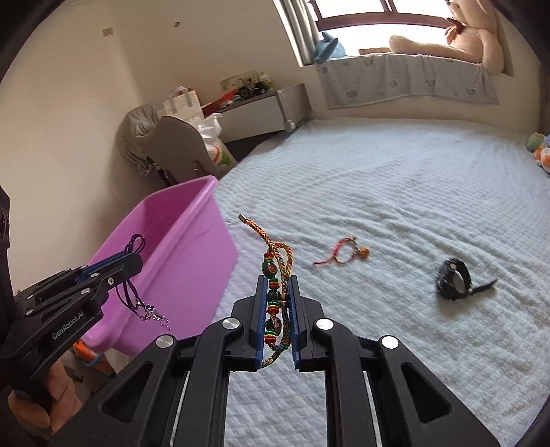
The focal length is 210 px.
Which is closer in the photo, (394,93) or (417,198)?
(417,198)

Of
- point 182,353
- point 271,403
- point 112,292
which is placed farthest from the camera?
point 112,292

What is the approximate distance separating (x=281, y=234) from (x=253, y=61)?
1.295 meters

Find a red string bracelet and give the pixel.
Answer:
(340, 253)

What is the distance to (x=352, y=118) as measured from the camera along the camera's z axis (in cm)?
105.2

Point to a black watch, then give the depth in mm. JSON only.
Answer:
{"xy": [454, 280], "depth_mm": 231}

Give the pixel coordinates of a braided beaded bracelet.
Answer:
(275, 271)

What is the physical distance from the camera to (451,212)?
14.32 inches

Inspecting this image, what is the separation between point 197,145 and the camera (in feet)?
2.723

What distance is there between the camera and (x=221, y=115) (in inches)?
38.91

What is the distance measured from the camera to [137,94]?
105.4cm

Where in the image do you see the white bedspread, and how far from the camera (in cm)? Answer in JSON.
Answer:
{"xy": [395, 192], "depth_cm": 46.9}

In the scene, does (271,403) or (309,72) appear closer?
(271,403)

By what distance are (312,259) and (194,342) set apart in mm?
346

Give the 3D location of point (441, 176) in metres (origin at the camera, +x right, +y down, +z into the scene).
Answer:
(0.484, -0.170, 0.460)

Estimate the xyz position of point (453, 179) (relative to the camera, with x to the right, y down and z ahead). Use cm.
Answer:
(51.1, -15.9, 43.5)

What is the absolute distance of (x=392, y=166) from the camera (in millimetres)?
561

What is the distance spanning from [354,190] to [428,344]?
41.6 centimetres

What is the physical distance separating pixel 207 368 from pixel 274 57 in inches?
59.02

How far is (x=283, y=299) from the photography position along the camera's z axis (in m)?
0.114

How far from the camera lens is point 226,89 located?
1250 mm
